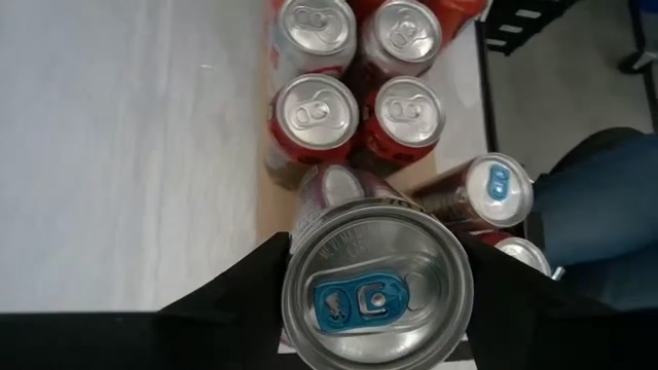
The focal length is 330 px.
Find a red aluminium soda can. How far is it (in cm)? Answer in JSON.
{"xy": [403, 114], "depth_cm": 24.0}
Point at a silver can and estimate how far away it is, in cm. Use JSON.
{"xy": [314, 25], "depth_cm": 23.7}
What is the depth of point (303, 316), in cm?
8.7
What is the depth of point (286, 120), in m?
0.217
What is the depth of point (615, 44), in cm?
172.1
